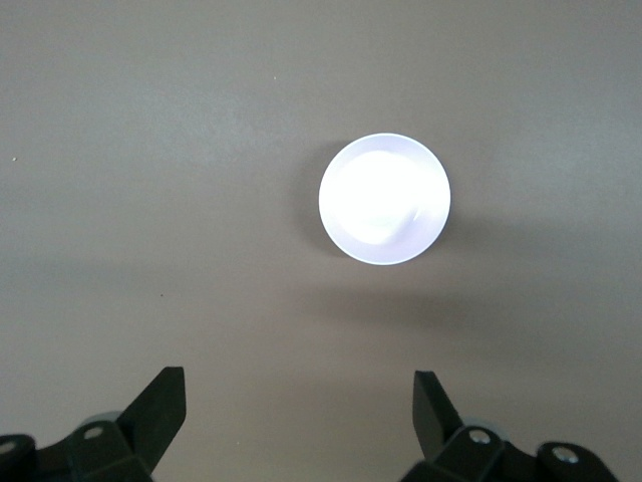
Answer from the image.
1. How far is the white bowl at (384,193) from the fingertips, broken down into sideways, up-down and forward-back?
7.2cm to the right, 9.4cm up, 24.3cm forward
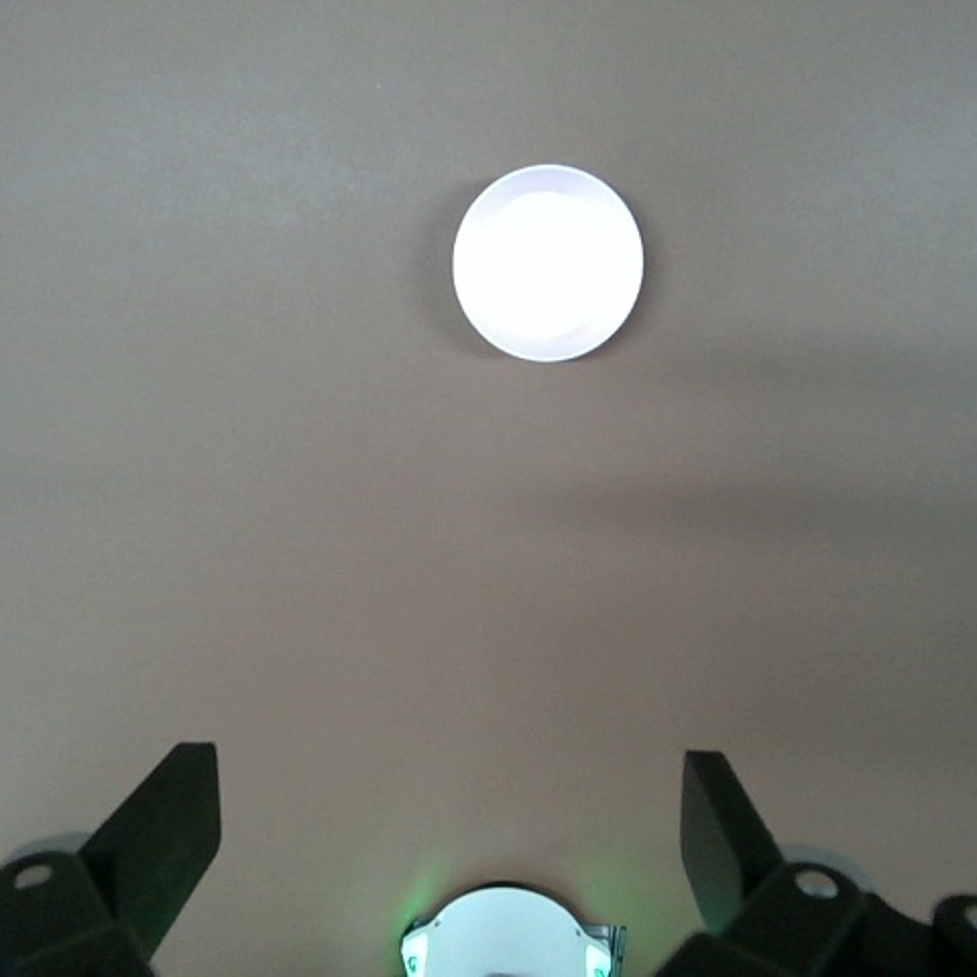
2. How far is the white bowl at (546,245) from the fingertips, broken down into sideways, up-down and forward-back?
4.1cm to the right, 20.0cm up, 39.0cm forward
